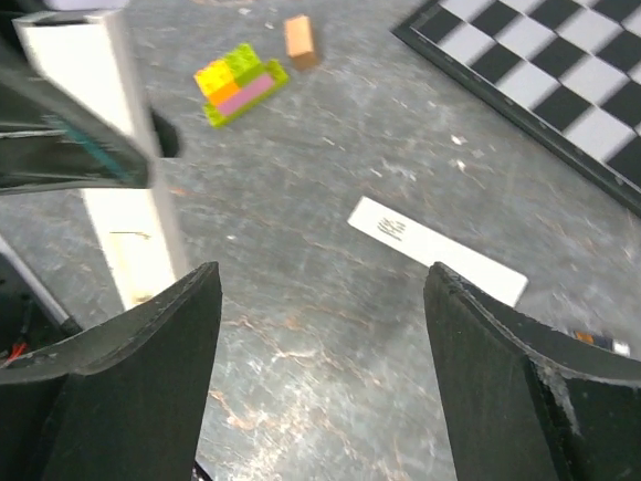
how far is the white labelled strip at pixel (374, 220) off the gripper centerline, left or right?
Right by 4.1 cm.
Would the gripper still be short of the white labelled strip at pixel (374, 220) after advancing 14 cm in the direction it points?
Yes.
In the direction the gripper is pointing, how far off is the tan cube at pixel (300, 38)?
About 37.1 cm.
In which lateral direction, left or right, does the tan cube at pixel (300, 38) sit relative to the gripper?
Left.
